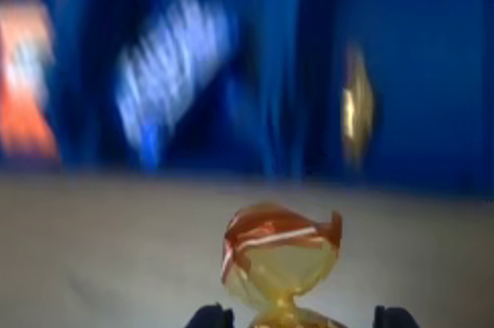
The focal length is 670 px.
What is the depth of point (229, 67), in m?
0.31
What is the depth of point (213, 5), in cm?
36.9
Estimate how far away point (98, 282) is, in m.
0.33
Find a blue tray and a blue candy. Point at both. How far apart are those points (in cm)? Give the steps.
Blue tray: at (175, 160), depth ≈ 31.2 cm
Blue candy: at (169, 59), depth ≈ 29.5 cm
Difference in the image plane ≈ 4.6 cm
Depth difference = 31.2 − 29.5 = 1.7 cm
Distance = √(difference in the image plane² + depth difference²) = √(4.6² + 1.7²) = 4.9 cm
